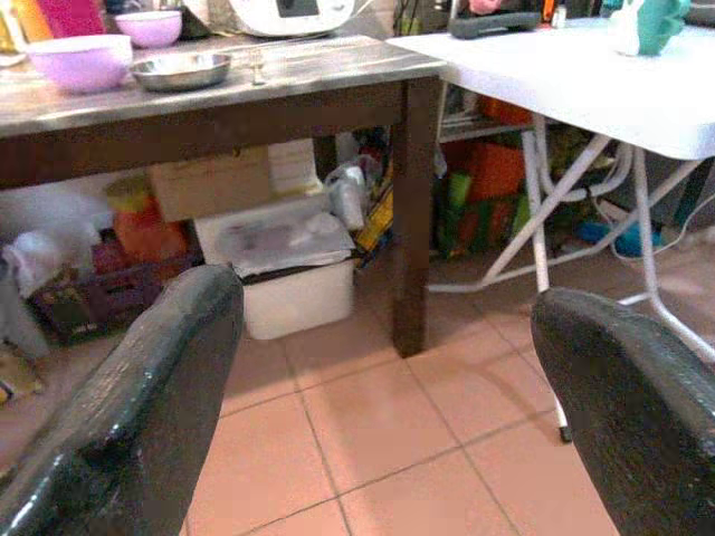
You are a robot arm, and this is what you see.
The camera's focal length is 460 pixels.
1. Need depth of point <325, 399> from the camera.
That's 1.057 meters.
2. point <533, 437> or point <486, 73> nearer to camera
The closer one is point <486, 73>.
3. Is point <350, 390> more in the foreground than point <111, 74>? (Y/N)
N
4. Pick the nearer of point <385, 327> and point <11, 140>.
Point <11, 140>, by the look of it.
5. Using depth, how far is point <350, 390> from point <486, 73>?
I'd say 0.732 meters.
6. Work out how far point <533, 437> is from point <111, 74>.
They're about 1.007 meters apart.
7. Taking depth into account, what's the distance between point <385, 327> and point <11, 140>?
approx 0.899 meters
